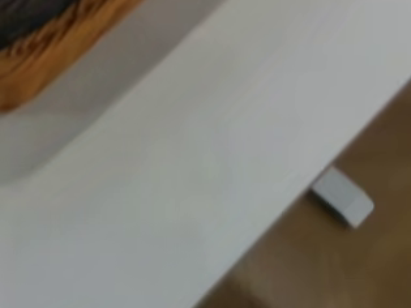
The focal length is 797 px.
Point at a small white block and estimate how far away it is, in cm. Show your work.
Pixel: (341, 198)
Edge pixels: (331, 210), (355, 183)
Span in pixels = √((355 − 331)² + (210 − 183)²) = 36 px
True span ≈ 7.2 cm
Distance = focal length × true span / span in pixels = 797 × 7.2 / 36 = 159.4 cm
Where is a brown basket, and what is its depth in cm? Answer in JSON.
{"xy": [24, 73], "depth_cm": 38.7}
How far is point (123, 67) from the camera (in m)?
0.512
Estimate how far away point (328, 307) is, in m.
1.436
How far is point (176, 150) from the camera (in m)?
0.488
